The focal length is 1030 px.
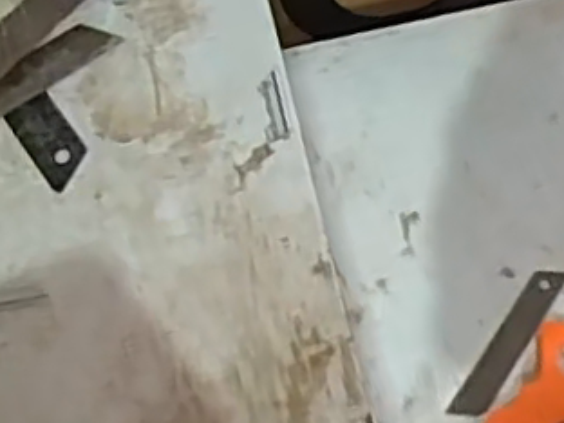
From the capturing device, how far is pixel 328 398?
31.3 centimetres

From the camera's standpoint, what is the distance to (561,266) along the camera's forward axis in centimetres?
58.7

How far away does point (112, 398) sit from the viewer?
1.054 feet

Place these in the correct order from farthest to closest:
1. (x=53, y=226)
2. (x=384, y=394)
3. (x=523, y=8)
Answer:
(x=523, y=8)
(x=384, y=394)
(x=53, y=226)

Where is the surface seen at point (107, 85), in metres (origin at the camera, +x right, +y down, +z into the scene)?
(-0.063, -0.045, 0.371)

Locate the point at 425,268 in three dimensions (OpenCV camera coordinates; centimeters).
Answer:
(8.2, 3.2, 59.3)

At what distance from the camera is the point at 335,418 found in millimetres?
310

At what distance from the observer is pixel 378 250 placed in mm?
599

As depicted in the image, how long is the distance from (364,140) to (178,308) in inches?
12.53

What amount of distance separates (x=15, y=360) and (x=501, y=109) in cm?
38.7

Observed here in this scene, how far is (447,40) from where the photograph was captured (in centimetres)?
65.8

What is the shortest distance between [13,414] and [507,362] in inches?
12.49

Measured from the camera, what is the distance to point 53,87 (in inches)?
14.67

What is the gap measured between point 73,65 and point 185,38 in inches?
1.65

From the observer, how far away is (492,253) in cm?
59.3

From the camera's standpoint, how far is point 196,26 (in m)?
0.38

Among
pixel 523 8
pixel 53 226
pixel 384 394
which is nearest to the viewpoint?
pixel 53 226

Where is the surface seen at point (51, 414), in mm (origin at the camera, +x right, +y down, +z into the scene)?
(-68, 60, 321)

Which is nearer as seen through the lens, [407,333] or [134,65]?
[134,65]

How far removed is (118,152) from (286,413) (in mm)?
108

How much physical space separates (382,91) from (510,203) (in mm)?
108

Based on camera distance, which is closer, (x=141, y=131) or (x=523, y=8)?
(x=141, y=131)
